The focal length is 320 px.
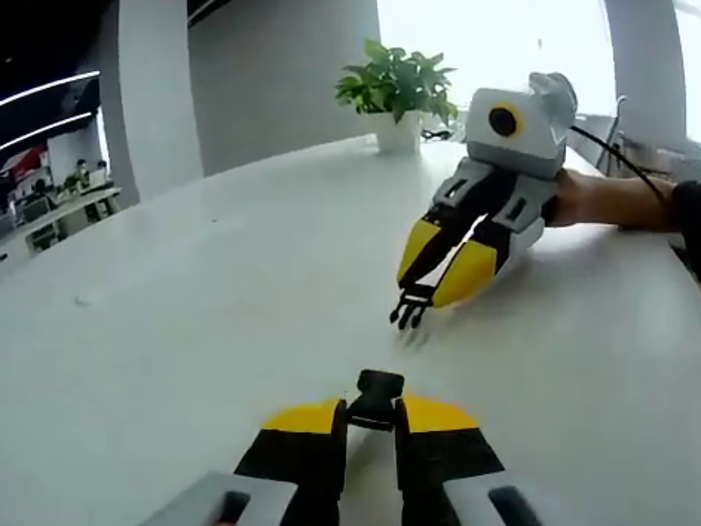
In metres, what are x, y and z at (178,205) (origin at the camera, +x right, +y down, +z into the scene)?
(-0.359, -0.117, 0.582)

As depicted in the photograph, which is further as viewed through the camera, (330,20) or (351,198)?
(330,20)

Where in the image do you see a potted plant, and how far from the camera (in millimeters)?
[394, 88], 848 millimeters

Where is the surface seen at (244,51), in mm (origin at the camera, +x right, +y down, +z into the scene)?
(-1194, -2317, 2759)

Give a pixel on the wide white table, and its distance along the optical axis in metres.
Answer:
(138, 327), 0.204 metres

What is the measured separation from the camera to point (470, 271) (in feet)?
0.591

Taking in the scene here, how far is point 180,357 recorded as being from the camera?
175mm

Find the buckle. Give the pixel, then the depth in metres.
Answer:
(377,398), 0.123 metres

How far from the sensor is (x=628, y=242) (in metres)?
0.254

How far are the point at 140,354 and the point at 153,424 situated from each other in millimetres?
67

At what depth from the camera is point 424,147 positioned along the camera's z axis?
0.995m

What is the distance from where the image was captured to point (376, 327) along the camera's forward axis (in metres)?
0.196

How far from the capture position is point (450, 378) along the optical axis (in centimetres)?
15.3

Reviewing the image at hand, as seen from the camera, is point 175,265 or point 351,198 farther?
point 351,198

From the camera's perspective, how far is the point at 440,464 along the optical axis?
6.1cm

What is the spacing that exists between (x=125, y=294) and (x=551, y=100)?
0.405m

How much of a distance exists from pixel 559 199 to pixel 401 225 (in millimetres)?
179

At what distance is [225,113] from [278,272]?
12.276 ft

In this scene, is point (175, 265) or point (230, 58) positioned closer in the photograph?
point (175, 265)

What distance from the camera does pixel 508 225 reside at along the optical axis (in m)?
0.189
